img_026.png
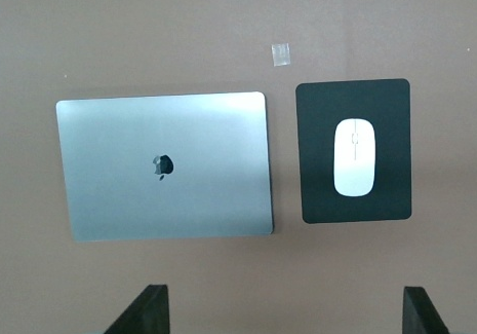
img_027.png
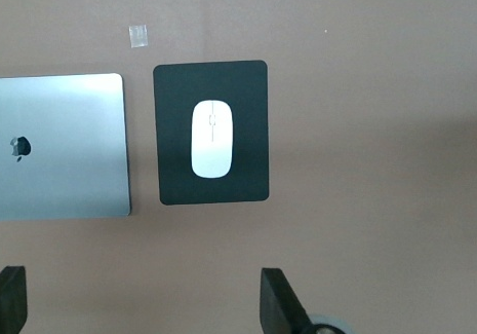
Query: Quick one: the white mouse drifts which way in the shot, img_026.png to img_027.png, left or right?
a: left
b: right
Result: a
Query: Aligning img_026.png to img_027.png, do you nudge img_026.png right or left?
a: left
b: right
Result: a
